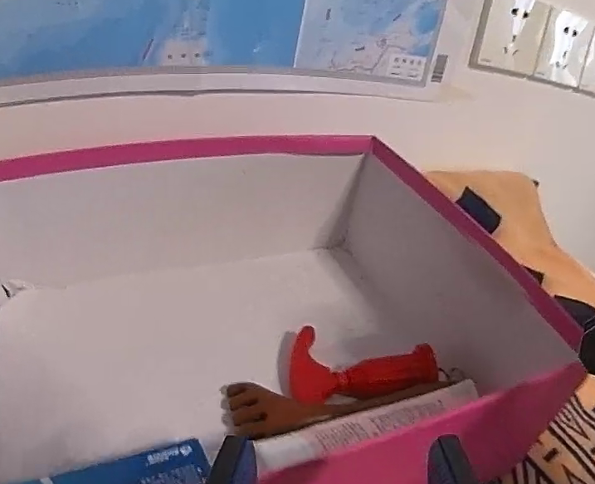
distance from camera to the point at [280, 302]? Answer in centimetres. ~37.0 cm.
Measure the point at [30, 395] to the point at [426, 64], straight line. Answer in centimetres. ~40.9 cm.
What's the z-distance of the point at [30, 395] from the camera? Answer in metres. ~0.264 m.
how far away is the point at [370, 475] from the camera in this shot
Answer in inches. ~6.8 in.
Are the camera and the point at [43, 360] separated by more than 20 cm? Yes.
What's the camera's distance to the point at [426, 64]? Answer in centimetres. ~43.7 cm.
